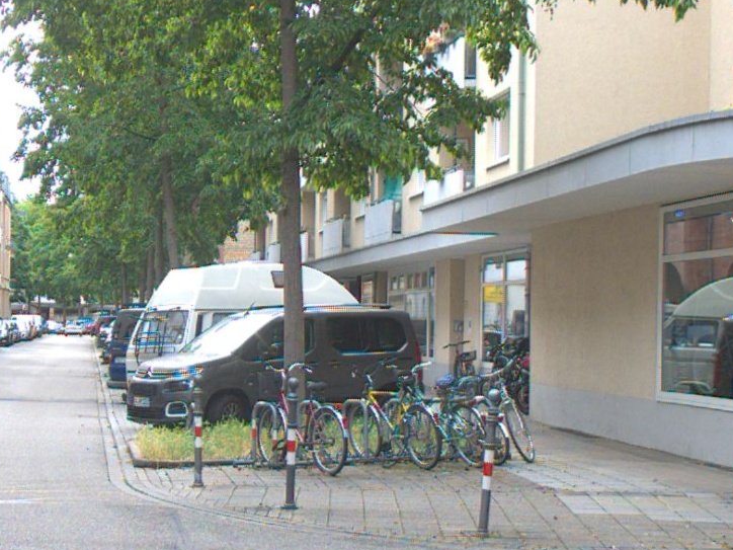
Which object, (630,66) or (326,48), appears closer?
(326,48)

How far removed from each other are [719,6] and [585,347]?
10.1m

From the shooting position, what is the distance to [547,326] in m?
26.0

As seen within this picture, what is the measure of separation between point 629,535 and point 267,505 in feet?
9.80

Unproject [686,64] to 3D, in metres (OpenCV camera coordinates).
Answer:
(6.01, -3.79, 32.01)

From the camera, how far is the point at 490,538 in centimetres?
1236

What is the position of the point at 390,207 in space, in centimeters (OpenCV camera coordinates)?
(62, -174, 4432)

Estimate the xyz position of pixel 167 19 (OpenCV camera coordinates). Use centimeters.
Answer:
(-288, -353, 2360)

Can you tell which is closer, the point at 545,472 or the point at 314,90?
the point at 545,472

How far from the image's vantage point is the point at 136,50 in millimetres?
23444

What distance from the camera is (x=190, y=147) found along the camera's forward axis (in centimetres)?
4166

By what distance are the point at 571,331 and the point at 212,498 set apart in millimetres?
11608

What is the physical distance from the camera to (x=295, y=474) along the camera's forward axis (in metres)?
16.2

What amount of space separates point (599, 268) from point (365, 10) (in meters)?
5.00

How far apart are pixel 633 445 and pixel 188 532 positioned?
34.0 feet

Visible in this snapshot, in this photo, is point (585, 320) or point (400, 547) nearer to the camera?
point (400, 547)

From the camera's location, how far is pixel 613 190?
20.4m

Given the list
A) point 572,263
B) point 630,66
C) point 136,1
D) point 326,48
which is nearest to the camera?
point 326,48

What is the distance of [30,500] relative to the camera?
13.3m

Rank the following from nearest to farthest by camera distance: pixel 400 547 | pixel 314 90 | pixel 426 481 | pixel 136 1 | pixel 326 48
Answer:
pixel 400 547 < pixel 426 481 < pixel 314 90 < pixel 326 48 < pixel 136 1

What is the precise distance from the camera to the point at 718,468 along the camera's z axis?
1727cm

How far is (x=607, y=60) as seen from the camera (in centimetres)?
3175

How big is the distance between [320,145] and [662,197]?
4478 mm
